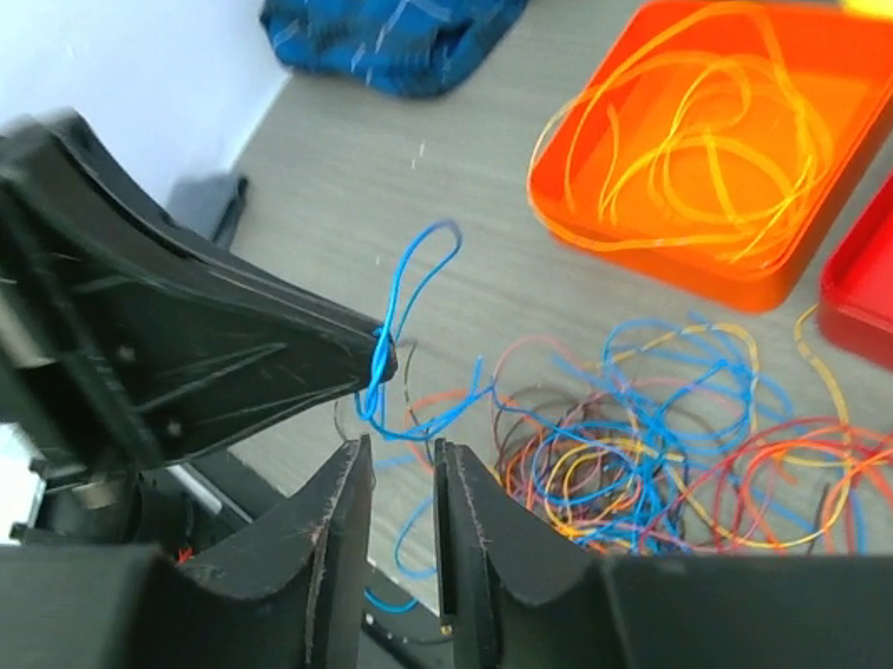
* **the red tray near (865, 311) depth along approach from the fingertips (cm):** 16.5
* **the red tray left/right from fingers (cm; use signs: + is right):** +23.9
